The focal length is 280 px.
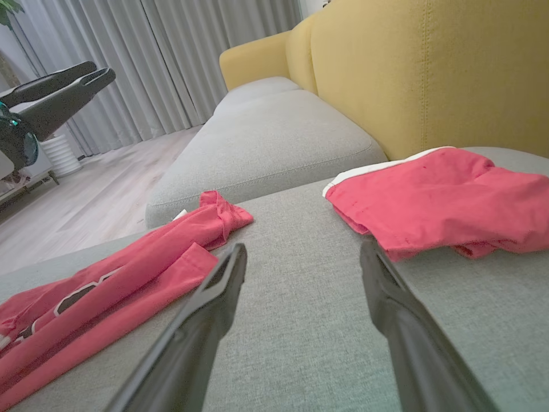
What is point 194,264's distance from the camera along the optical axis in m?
0.249

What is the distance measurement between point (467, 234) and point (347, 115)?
813 mm

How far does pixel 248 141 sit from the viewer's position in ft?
2.403

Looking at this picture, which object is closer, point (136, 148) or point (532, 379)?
point (532, 379)

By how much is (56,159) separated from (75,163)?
0.168m

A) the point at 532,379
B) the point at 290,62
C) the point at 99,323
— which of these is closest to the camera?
the point at 532,379

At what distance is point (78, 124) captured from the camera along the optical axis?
349.8 cm

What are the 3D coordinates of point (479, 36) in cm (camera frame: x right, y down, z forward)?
(32.0, -26.6, 42.5)

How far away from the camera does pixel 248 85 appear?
2327mm

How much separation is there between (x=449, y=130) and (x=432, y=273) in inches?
16.03

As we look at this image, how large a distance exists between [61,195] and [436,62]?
8.741ft

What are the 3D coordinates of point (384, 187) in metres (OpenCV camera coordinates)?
(0.103, -0.017, 0.258)

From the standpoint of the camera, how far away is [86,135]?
3556 millimetres

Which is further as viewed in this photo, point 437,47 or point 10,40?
point 10,40

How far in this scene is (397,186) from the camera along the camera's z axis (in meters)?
0.253

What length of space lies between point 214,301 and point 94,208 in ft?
6.765

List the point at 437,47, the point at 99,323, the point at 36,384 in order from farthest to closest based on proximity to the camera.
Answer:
the point at 437,47
the point at 99,323
the point at 36,384

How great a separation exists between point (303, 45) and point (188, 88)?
2261mm

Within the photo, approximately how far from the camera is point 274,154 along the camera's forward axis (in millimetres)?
633

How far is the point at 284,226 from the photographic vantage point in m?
0.304

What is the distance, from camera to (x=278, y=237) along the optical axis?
11.28 inches

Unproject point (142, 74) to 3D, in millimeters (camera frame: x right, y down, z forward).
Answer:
(-1446, -1436, 3320)

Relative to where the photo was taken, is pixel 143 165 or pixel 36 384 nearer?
pixel 36 384
